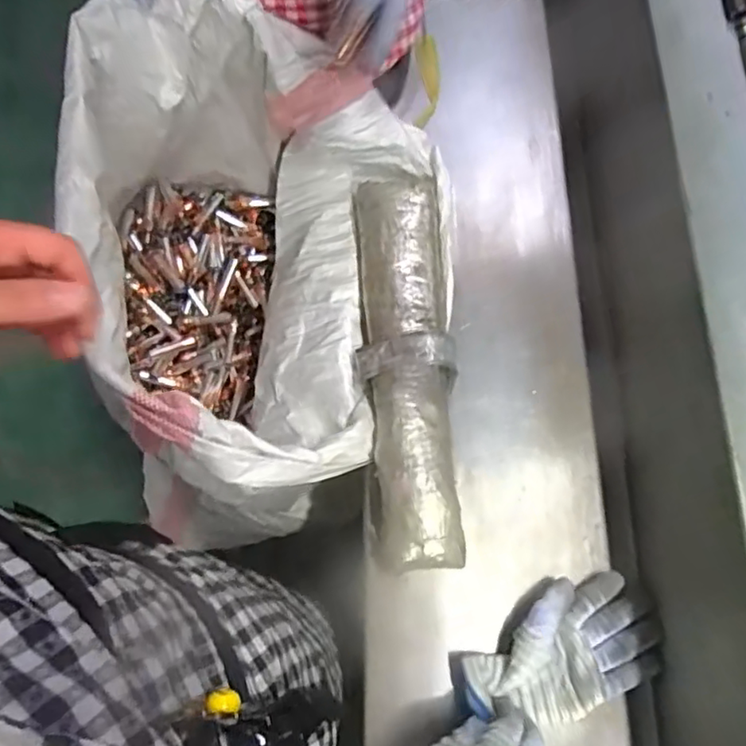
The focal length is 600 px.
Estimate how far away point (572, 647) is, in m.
0.537
